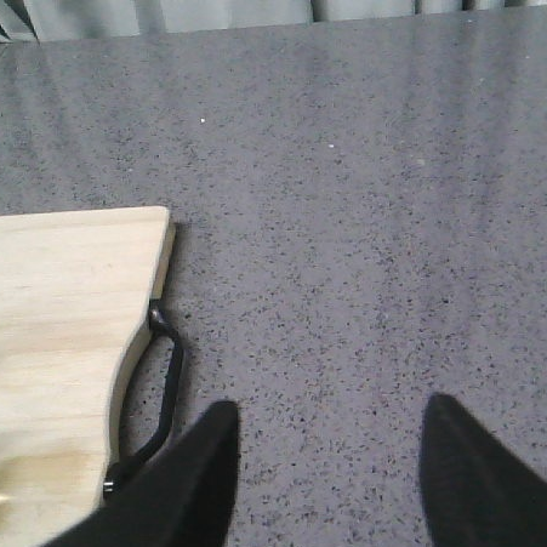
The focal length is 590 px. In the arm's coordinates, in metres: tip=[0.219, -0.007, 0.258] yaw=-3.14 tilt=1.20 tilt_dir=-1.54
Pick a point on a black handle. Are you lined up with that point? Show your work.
Black handle: pixel (172, 386)
Going straight down, the gripper lands: below the image
Error right in the image ≈ -0.090 m
Error up in the image ≈ 0.116 m
Image right, in the arm's axes = (cos(yaw), sin(yaw)) = (cos(-3.14), sin(-3.14)) = (-1.000, -0.002)
Image up, in the arm's axes = (-sin(yaw), cos(yaw)) = (0.002, -1.000)
Move = error right × image right + error up × image up = -0.090 × (-1.000, -0.002) + 0.116 × (0.002, -1.000) = (0.090, -0.116) m
New position = tip + move = (0.219, -0.007) + (0.090, -0.116) = (0.309, -0.123) m
Length of the move = √(0.090² + (-0.116)²) = 0.147 m
Lined up (within 0.02 m)? 0.147 ≥ 0.02, so no
